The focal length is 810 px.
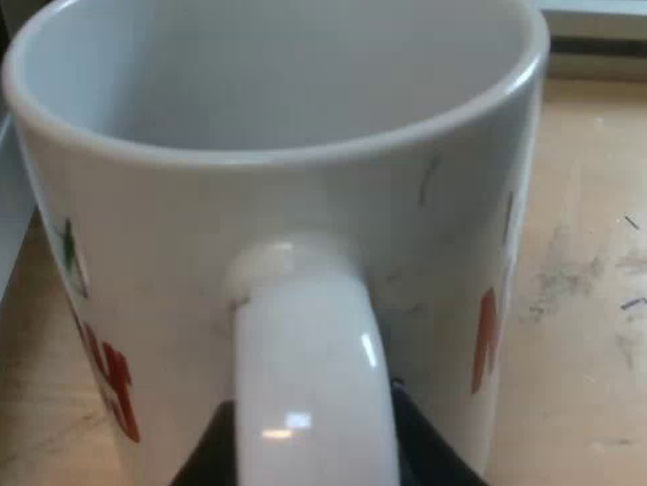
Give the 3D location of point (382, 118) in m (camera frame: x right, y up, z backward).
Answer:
(0.011, 0.024, -0.160)

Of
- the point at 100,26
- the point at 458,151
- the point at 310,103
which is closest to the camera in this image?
the point at 458,151

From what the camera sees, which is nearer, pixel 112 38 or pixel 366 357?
pixel 366 357

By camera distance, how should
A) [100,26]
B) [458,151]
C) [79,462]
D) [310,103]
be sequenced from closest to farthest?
[458,151], [100,26], [310,103], [79,462]

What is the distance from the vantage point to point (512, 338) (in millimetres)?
256

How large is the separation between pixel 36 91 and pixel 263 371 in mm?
65

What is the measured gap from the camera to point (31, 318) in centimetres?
25.1

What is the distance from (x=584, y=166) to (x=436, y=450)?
25.0cm

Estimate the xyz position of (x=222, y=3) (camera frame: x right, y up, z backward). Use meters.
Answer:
(-0.019, 0.045, -0.154)

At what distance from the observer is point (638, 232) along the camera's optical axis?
11.48 inches

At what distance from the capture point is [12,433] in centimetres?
22.3

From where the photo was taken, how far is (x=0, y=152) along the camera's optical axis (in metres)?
0.229

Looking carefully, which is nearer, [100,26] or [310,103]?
[100,26]

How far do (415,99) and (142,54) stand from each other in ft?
0.169

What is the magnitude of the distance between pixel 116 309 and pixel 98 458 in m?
0.118

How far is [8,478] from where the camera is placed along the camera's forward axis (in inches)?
8.41

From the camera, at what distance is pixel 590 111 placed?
338mm

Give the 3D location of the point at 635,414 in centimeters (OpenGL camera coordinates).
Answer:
(9.0, -5.0, -23.9)

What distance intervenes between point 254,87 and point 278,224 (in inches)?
2.77

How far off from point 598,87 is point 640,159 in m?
0.044

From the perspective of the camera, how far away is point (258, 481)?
7.8 cm

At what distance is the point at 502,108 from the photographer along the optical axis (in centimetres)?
11.3

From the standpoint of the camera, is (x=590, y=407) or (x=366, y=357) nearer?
(x=366, y=357)
